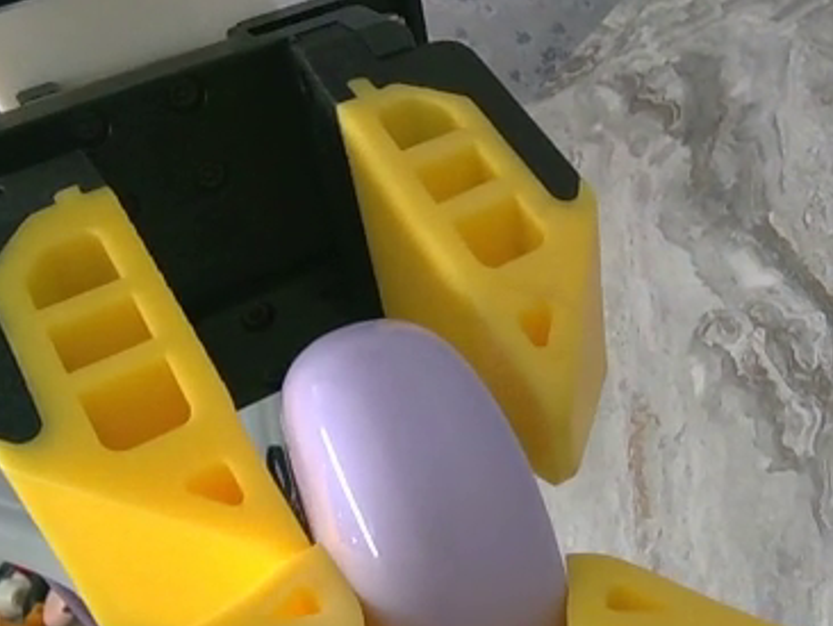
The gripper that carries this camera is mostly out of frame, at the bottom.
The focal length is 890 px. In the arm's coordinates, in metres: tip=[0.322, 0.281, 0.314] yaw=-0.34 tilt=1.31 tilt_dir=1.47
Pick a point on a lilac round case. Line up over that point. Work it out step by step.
Lilac round case: pixel (417, 483)
Spot straight below the gripper: (468, 605)
Gap right in the image ~ 0.011 m (measured parallel to the ground, though from here the point appears left of the landing spot)
Gap up in the image ~ 0.003 m
Image right, in the arm's axes = (cos(yaw), sin(yaw)) = (cos(-0.34), sin(-0.34)) = (0.943, -0.333)
Image up, in the arm's axes = (-sin(yaw), cos(yaw)) = (0.333, 0.943)
Move = gap right * image right + gap up * image up = 0.011 * (0.943, -0.333) + 0.003 * (0.333, 0.943) = (0.011, -0.001) m
Goal = tip + move = (0.322, 0.281) + (0.011, -0.001) = (0.333, 0.280) m
Distance to move = sqrt(0.011**2 + (-0.001)**2) = 0.011 m
Lined up before moving (within 0.02 m)? 0.011 < 0.02, so yes
